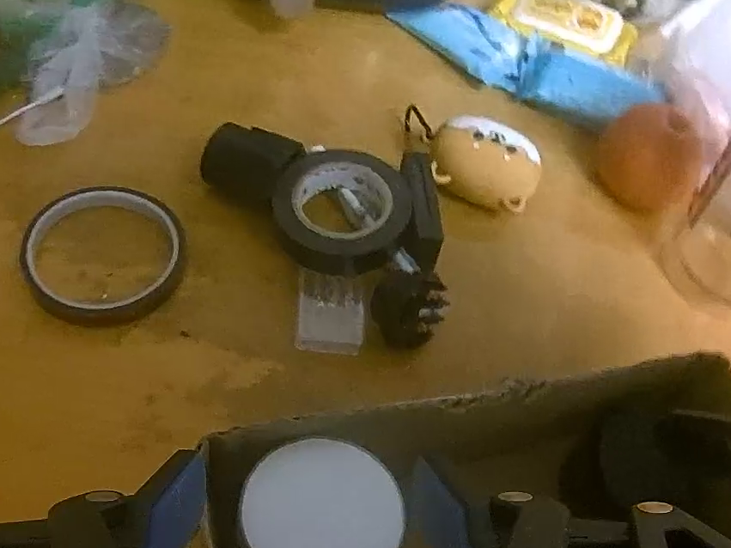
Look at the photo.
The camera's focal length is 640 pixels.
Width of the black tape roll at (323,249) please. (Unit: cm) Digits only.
7.0
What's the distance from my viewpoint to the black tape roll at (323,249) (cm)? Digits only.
31.0
